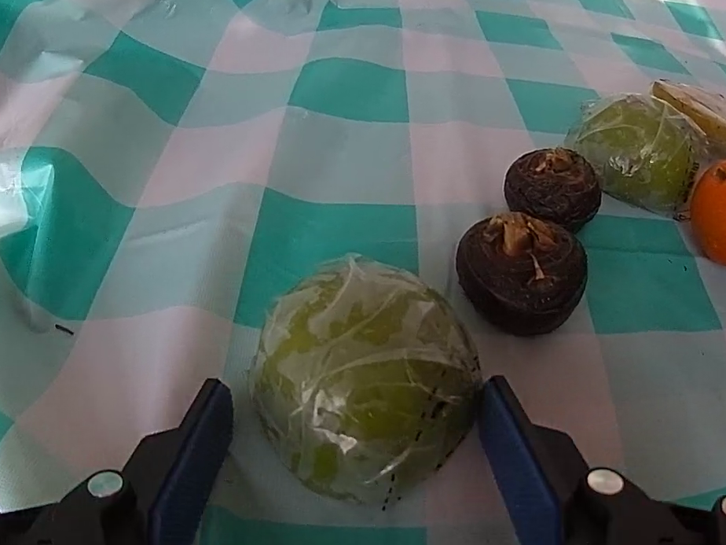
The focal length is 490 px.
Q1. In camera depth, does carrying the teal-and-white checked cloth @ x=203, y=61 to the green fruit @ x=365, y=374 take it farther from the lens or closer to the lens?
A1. closer

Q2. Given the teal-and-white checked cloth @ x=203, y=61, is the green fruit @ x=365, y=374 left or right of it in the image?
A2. right

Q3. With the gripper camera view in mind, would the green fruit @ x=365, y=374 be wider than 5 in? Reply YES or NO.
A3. NO

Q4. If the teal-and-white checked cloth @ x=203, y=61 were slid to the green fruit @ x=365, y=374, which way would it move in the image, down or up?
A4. down

